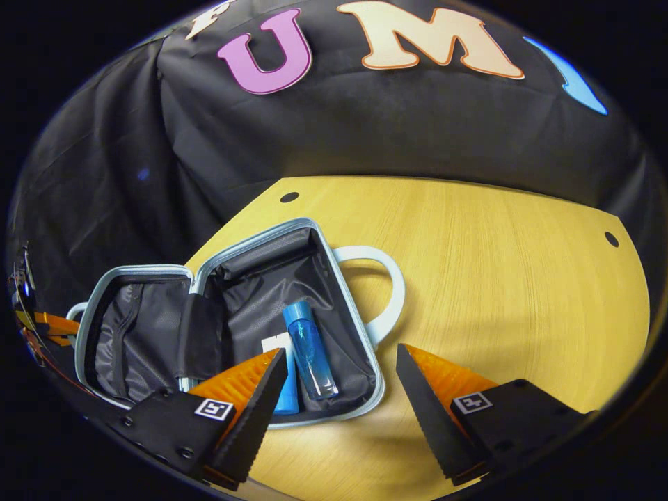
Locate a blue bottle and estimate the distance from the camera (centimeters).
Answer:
(311,344), 22.4 centimeters

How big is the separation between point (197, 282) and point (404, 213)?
41.0 centimetres

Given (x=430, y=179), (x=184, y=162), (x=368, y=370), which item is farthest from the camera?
(x=184, y=162)

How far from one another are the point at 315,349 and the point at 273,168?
68.3 centimetres

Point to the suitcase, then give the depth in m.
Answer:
[227, 320], 0.300 m

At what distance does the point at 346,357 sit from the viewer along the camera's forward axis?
0.702 ft

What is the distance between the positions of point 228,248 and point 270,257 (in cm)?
7.4

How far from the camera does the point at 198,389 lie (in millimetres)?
75

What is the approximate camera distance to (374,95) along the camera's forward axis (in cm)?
39.3

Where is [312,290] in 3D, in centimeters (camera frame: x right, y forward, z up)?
(-3.1, 31.1, -6.4)

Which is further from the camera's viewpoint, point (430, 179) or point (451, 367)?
point (430, 179)

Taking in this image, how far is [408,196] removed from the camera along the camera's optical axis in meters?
0.49

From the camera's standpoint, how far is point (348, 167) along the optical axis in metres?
0.60

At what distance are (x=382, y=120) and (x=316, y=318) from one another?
49.9 centimetres

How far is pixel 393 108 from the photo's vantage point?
405 mm

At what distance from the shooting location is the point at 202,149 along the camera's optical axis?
72.1cm

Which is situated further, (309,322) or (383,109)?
(383,109)

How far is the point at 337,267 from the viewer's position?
0.27 metres

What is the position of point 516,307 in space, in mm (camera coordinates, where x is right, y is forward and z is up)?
(251, 223, -87)
